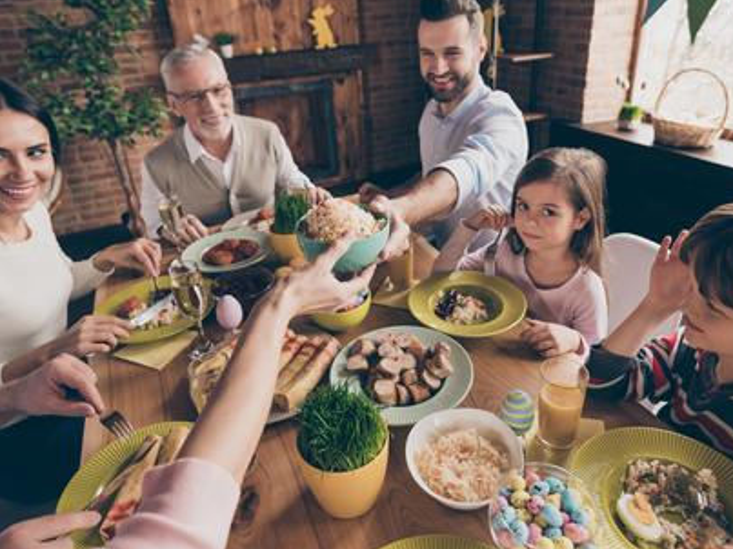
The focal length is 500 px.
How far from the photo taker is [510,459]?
0.96 meters

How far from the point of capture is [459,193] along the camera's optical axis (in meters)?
1.80

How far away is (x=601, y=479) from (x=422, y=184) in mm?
1111

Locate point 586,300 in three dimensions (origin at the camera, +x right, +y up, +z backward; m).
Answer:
(0.68, -0.08, -1.53)

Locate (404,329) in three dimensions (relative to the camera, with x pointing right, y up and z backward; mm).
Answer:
(100, -137, -1303)

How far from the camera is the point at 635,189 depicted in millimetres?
3378

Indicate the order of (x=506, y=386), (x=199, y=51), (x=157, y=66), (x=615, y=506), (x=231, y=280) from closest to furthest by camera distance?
(x=615, y=506), (x=506, y=386), (x=231, y=280), (x=199, y=51), (x=157, y=66)

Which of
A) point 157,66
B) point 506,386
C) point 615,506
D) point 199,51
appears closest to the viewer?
point 615,506

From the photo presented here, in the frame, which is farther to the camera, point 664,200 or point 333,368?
point 664,200

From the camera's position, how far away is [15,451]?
1.62 m

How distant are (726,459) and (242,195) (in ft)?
7.55

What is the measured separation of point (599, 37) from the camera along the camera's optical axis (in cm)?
359

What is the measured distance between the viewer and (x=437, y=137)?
8.07 ft

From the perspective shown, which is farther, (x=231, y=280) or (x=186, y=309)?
(x=231, y=280)

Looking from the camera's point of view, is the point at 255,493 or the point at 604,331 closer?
the point at 255,493

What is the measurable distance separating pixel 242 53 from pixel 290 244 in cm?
341

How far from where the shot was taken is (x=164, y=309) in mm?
1506

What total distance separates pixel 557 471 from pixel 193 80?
2208 millimetres

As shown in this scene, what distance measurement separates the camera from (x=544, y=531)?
2.63 feet

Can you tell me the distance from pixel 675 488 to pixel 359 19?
488 centimetres

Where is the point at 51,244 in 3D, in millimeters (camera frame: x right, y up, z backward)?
(-1161, 120, -1901)

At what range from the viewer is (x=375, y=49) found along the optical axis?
4.98 meters

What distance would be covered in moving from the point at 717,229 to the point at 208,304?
127 cm
